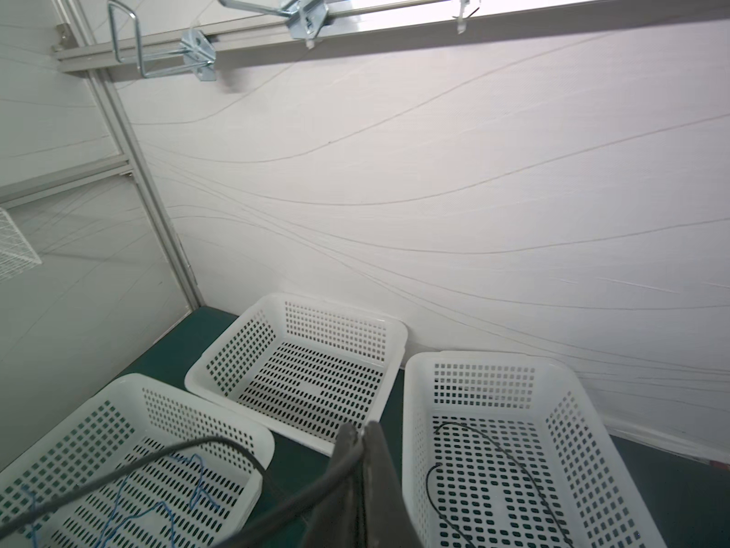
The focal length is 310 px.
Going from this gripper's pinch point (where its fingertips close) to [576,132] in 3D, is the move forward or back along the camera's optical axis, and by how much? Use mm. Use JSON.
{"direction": "forward", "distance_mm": 250}

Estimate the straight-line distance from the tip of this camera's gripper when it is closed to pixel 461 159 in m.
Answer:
0.39

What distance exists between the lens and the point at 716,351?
1.357 feet

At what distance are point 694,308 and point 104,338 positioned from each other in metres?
1.05

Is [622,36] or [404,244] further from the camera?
[404,244]

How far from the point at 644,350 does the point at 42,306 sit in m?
1.02

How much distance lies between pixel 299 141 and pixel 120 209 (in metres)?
0.48

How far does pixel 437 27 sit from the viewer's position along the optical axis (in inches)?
13.45

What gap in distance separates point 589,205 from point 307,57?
0.41 metres

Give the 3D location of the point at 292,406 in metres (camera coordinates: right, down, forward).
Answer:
(-0.138, 0.236, 0.595)

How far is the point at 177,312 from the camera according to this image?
33.40 inches

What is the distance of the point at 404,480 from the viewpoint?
38.8 cm

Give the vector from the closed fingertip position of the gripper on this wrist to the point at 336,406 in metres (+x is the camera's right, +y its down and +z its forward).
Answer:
(-0.051, 0.187, 0.494)

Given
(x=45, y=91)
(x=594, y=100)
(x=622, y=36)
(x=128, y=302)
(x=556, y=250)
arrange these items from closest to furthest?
(x=622, y=36), (x=594, y=100), (x=556, y=250), (x=45, y=91), (x=128, y=302)

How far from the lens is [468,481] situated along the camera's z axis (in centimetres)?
47.2

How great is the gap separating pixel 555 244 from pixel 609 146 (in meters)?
0.12

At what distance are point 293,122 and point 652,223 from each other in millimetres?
492

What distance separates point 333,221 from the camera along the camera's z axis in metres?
0.55

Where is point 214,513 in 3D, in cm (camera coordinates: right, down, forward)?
(-22.4, 33.1, 46.3)

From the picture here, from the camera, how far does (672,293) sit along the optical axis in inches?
15.61

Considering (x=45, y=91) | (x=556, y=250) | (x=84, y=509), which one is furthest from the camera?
(x=45, y=91)

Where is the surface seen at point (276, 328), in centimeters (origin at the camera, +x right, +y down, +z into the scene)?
(-20.7, 11.8, 72.5)

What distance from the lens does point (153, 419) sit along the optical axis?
563 millimetres

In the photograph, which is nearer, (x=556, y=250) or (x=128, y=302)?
(x=556, y=250)

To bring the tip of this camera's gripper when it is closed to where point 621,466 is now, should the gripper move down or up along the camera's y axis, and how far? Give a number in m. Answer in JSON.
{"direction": "down", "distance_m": 0.168}

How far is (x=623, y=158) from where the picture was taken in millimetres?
342

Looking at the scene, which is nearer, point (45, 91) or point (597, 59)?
point (597, 59)
